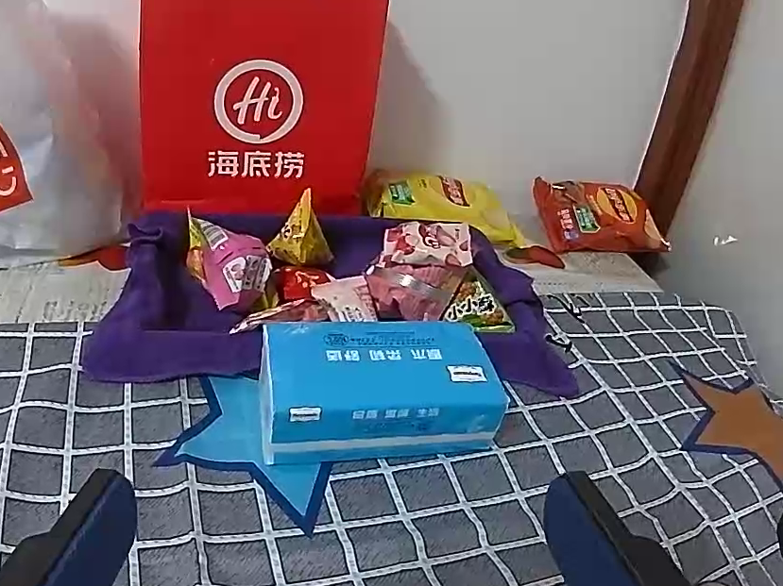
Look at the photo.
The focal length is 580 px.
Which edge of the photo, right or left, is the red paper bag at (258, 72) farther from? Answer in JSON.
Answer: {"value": "right"}
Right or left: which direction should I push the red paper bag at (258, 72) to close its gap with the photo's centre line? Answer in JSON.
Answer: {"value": "right"}
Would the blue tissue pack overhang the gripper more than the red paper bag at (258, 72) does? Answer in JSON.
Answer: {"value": "no"}
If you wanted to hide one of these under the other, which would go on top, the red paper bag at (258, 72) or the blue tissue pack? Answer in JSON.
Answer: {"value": "the red paper bag"}
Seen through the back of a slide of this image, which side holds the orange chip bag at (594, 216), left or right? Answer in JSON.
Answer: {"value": "left"}
